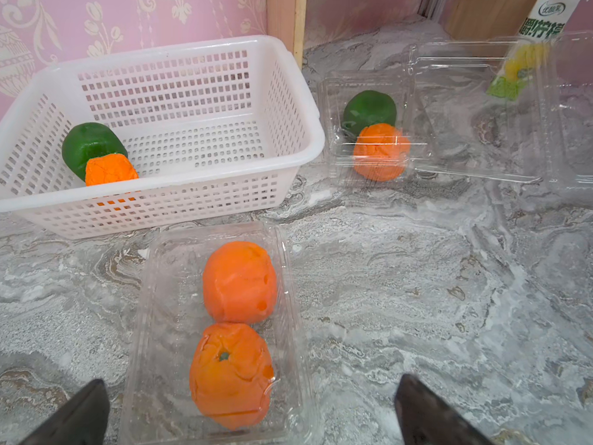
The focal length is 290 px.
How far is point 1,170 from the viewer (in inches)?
10.41

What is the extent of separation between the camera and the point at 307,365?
0.273m

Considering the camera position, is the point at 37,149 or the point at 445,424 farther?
the point at 37,149

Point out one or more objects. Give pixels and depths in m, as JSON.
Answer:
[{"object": "clamshell box", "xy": [161, 329], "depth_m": 0.279}]

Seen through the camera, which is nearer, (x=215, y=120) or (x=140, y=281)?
(x=140, y=281)

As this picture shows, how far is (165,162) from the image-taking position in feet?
1.354

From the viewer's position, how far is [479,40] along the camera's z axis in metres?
0.617

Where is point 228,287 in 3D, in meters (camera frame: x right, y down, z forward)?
(-0.058, 0.051, 0.239)

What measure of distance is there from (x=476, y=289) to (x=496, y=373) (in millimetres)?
76

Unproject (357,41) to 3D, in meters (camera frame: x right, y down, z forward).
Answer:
(0.124, -0.365, 0.661)

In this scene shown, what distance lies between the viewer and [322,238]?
1.167 ft

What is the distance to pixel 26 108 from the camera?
318 mm

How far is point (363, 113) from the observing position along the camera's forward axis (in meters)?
0.413

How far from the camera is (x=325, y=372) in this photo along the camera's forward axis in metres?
0.271

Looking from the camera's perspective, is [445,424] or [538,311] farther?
[538,311]

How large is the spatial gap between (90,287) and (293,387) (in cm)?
23.9

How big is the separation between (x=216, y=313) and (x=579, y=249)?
39.4cm

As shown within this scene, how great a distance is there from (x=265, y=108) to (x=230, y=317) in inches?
12.75
